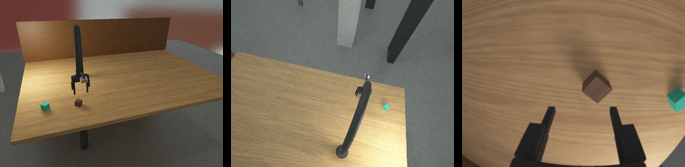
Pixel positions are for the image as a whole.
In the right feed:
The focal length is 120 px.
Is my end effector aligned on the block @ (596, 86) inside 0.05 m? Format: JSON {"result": true}
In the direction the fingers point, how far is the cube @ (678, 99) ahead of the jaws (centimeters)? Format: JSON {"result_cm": 5}
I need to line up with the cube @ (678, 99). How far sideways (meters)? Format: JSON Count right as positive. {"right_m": 0.21}
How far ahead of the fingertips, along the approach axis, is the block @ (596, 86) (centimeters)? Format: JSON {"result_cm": 5}
